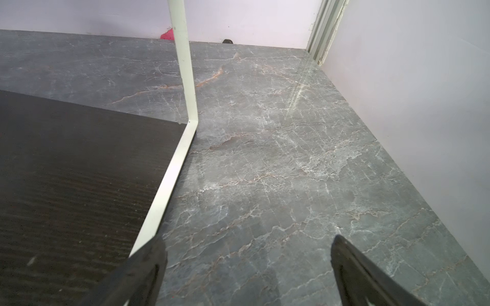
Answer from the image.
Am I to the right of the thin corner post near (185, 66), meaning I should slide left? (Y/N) Y
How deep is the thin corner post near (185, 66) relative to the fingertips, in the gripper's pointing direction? 117 mm
